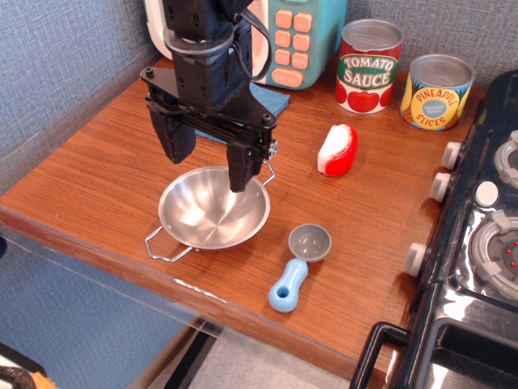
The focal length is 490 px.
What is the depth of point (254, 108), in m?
0.299
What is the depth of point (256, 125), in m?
0.291
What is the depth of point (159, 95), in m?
0.327
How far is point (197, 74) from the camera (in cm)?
28.3
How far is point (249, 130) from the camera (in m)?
0.303
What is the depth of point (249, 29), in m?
0.296
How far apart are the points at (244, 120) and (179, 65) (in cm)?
4.9
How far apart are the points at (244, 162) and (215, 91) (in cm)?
4.7
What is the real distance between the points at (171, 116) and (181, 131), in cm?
2.3
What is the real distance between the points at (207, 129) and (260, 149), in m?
0.041
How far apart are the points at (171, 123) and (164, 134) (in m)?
0.009
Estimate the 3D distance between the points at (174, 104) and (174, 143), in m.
0.029
